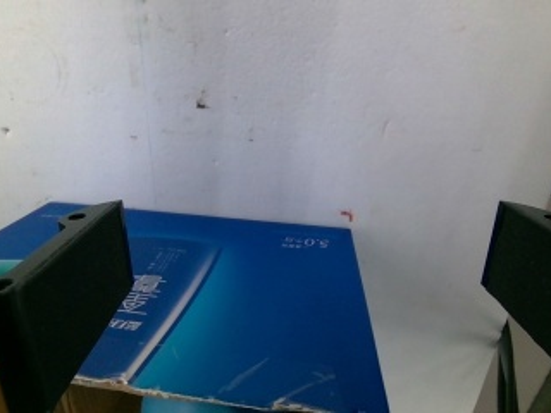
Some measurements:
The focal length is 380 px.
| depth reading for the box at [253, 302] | 198 millimeters |
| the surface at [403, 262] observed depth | 299 millimeters |
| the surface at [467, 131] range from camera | 257 millimeters |
